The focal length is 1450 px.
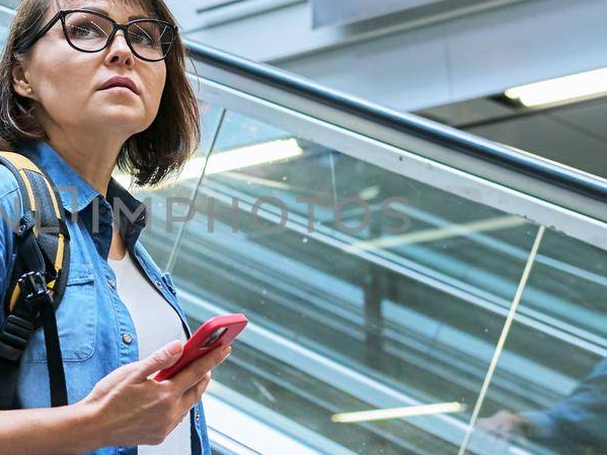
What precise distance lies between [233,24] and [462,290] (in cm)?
413

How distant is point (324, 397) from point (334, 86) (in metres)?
3.83

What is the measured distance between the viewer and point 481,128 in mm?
7076

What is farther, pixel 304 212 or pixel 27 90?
pixel 304 212

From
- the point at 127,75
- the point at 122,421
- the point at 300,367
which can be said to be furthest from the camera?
the point at 300,367

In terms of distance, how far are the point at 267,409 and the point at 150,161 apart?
1699 millimetres

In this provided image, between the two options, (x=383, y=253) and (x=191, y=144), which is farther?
(x=383, y=253)

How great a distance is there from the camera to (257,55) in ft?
23.9

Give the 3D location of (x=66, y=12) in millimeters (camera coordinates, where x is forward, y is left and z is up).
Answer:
(1500, 248, 225)

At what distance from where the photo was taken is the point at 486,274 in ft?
11.4

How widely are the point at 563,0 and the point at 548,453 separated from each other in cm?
341

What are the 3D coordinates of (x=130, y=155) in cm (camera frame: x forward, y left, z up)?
(174, 21, 9)

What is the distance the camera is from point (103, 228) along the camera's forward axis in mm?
1502

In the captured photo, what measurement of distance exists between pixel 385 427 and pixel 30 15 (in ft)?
6.68

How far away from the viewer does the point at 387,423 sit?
3.39m

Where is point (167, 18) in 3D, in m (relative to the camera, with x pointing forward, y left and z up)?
(1.57, 0.15, 0.23)

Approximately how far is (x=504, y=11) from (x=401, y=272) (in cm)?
300

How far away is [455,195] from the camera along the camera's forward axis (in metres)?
3.40

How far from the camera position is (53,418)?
1186 millimetres

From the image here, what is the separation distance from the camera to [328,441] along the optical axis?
3.35 m

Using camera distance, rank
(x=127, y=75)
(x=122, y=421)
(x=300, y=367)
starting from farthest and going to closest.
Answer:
(x=300, y=367) → (x=127, y=75) → (x=122, y=421)

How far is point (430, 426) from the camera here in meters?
3.35
